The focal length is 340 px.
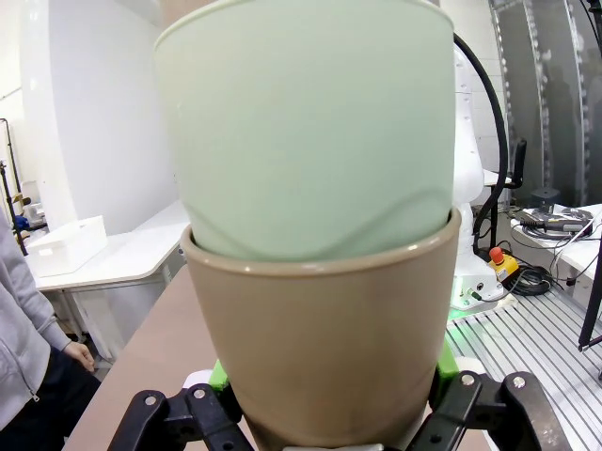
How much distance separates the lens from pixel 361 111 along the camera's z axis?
62 mm

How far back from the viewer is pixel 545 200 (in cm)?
273.1

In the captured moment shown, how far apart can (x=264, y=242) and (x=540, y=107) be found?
3.842 metres

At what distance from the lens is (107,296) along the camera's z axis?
5.983 feet

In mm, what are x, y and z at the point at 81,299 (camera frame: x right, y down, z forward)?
(-1383, 417, 1797)

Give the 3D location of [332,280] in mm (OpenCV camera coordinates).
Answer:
(6, 10, 68)

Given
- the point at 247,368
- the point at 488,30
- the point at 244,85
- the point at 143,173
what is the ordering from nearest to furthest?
the point at 244,85
the point at 247,368
the point at 143,173
the point at 488,30

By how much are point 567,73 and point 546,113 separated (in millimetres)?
548

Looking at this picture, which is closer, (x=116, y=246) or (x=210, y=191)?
(x=210, y=191)

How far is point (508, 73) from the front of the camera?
312.4 centimetres

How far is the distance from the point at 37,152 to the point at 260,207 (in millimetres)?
2132

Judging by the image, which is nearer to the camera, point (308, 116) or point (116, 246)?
point (308, 116)

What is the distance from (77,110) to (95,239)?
0.962 meters

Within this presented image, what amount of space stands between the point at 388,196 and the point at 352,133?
15mm

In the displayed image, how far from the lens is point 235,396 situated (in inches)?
3.83

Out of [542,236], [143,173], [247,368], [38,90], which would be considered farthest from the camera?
[143,173]

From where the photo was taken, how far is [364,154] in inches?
2.57

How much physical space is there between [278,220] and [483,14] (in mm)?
4388

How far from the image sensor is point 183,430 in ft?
0.296

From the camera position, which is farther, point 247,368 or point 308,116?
point 247,368

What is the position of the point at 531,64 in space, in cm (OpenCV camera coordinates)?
(236.5, -173.9, 265.1)

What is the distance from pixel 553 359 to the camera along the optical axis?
0.551m

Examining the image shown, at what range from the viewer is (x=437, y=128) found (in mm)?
71
